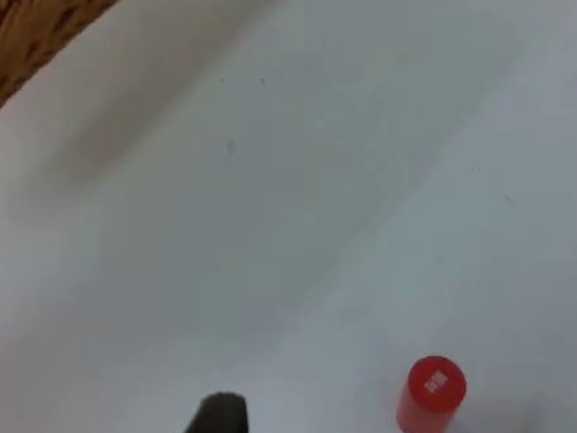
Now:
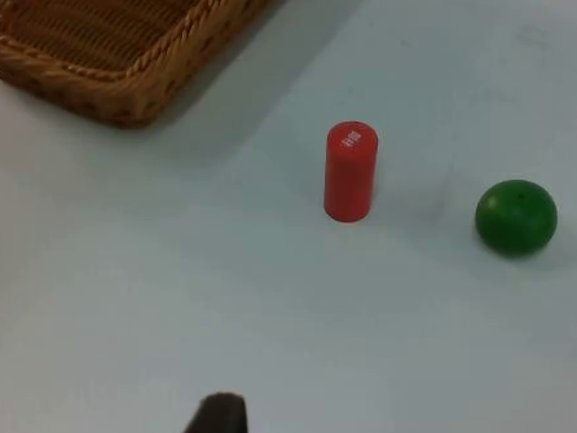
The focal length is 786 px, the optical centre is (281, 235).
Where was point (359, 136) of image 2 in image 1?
[444, 379]
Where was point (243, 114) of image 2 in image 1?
[318, 276]
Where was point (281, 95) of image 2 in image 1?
[361, 254]
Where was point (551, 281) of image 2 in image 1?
out of view
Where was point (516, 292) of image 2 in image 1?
out of view
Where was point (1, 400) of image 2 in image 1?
out of view
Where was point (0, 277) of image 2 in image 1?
out of view
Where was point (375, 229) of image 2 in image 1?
out of view
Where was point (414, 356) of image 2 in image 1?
out of view
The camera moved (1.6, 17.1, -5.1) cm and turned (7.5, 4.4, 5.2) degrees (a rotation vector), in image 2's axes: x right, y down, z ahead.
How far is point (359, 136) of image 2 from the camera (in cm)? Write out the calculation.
Same point in image 1: (444, 379)
Lens distortion: small
Without the rotation = (444, 379) rotated by (-7.5, -4.4, -5.2) degrees = (403, 473)
Parallax in y = 473 − 136 = 337 px
Pixels from centre = 473 − 235 = 238 px
Depth = (focal length × move down − pixels from centre × move ahead) / parallax = (786 × 17.1 − 238 × (-5.1)) / 337 = (13440.6 − (-1213.8)) / 337 = 14654.4 / 337 = 43.5 cm
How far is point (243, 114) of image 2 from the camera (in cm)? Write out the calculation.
Same point in image 1: (318, 276)
Lens distortion: small
Without the rotation = (318, 276) rotated by (-7.5, -4.4, -5.2) degrees = (266, 379)
Parallax in y = 379 − 114 = 265 px
Pixels from centre = 379 − 235 = 144 px
Depth = (focal length × move down − pixels from centre × move ahead) / parallax = (786 × 17.1 − 144 × (-5.1)) / 265 = (13440.6 − (-734.4)) / 265 = 14175 / 265 = 53.5 cm
